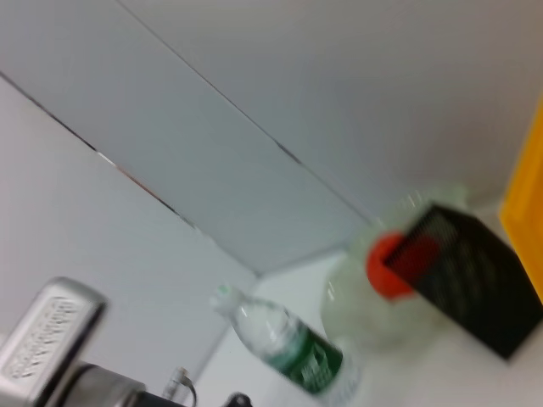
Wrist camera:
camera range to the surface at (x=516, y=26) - 433 mm
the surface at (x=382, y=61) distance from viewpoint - 526 mm
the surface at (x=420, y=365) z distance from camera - 487 mm
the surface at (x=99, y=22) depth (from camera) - 718 mm
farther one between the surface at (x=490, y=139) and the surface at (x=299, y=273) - the surface at (x=299, y=273)
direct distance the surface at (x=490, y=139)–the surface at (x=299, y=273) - 473 mm
